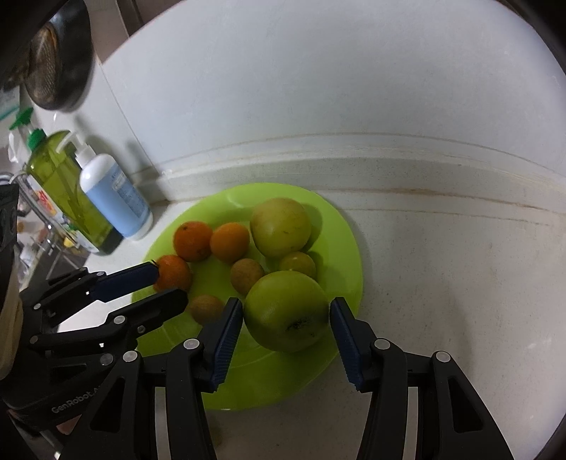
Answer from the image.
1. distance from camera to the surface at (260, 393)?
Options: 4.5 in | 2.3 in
4.5 in
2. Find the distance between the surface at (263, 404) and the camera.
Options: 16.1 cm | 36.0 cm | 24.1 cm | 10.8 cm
10.8 cm
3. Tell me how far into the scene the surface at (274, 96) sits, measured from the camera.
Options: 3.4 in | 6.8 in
6.8 in
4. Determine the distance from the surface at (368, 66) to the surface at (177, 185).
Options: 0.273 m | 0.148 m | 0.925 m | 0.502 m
0.273 m
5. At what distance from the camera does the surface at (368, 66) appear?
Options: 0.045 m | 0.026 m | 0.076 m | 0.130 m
0.130 m
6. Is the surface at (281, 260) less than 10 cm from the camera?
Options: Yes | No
No
